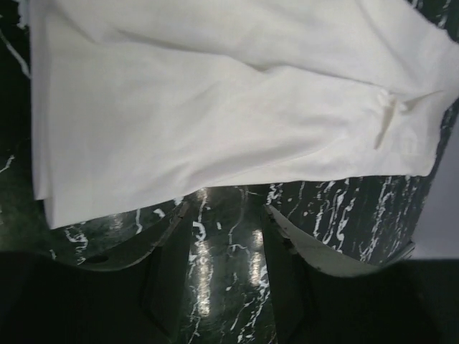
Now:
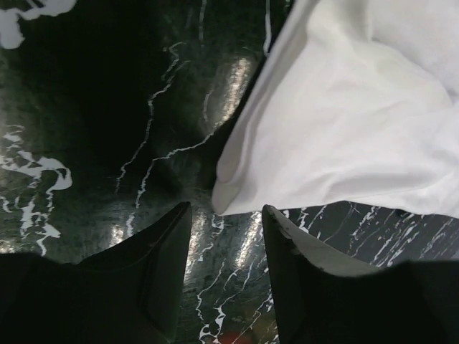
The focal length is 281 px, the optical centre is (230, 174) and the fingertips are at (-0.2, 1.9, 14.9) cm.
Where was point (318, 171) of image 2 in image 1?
[164, 165]
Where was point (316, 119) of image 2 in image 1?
[126, 119]
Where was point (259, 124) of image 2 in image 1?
[48, 132]
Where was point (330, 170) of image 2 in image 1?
[180, 161]
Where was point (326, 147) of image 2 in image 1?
[158, 141]
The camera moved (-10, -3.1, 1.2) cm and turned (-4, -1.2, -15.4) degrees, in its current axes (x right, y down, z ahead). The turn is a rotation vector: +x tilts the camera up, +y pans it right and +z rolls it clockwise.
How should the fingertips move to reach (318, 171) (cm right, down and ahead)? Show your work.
Match in image 1: (164, 165)
Lens distortion: small
With the camera's turn undone = (164, 165) rotated by (4, 1.2, 15.4) degrees = (177, 129)
Shift in x = 177 - 318 = -141 px
Pixels from centre = 177 - 230 = -53 px
Depth = (focal length × move right - pixels from centre × move ahead) / shift = (281 × (-10) - (-53) × 1.2) / (-141) = (-2810 - (-63.6)) / (-141) = -2746.4 / (-141) = 19.5 cm
Right of the camera = (x - centre x) × depth / focal length = (318 - 230) × 19.5 / 281 = 6.1 cm
Down from the camera = (y - centre y) × depth / focal length = (171 - 174) × 19.5 / 281 = -0.2 cm
From the fingertips = (right, down, depth) - fingertips = (6.1, -0.2, 19.5) - (-0.2, 1.9, 14.9) = (6.3, -2.1, 4.6) cm
Would closing now pinch that exact spot? no
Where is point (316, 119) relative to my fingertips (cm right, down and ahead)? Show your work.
Match in image 1: (126, 119)
Lens distortion: small
With the camera's turn undone = (126, 119) rotated by (4, 1.2, 15.4) degrees = (152, 74)
Shift in x = 152 - 316 = -164 px
Pixels from centre = 152 - 230 = -78 px
Depth = (focal length × move right - pixels from centre × move ahead) / shift = (281 × (-10) - (-78) × 1.2) / (-164) = (-2810 - (-93.6)) / (-164) = -2716.4 / (-164) = 16.6 cm
Right of the camera = (x - centre x) × depth / focal length = (316 - 230) × 16.6 / 281 = 5.1 cm
Down from the camera = (y - centre y) × depth / focal length = (119 - 174) × 16.6 / 281 = -3.2 cm
From the fingertips = (right, down, depth) - fingertips = (5.1, -3.2, 16.6) - (-0.2, 1.9, 14.9) = (5.3, -5.1, 1.7) cm
Would closing now pinch that exact spot? no
